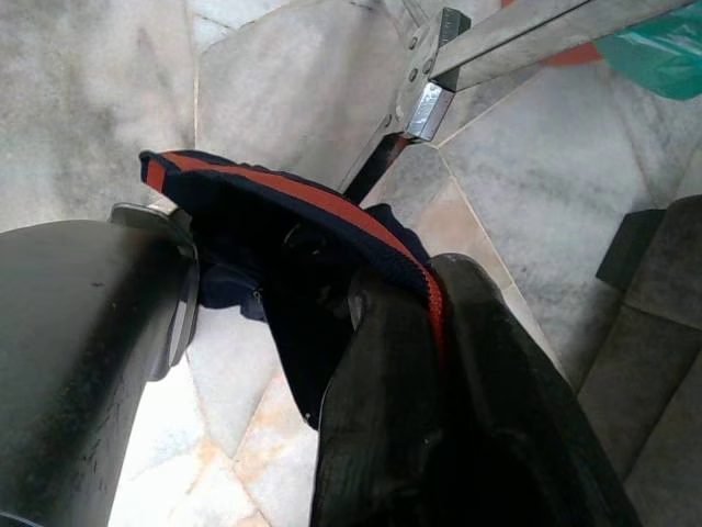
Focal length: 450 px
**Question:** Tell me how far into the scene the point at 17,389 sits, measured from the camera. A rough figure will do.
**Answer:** About 10 centimetres from the camera.

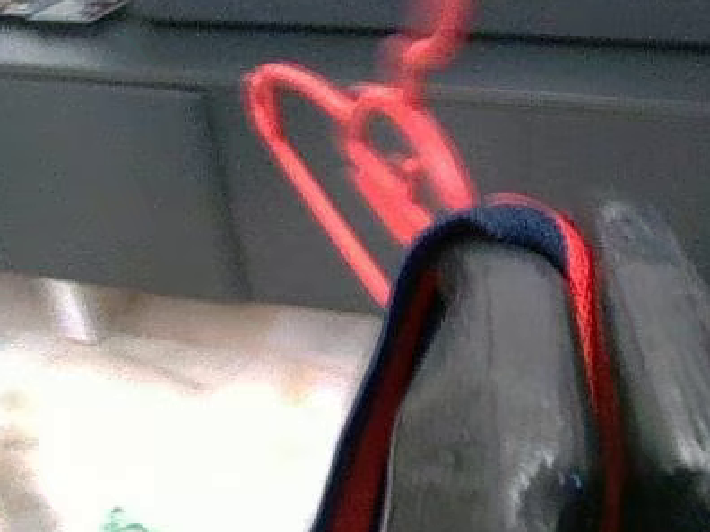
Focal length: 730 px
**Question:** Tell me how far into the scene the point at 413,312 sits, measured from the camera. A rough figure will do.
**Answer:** About 9 centimetres from the camera.

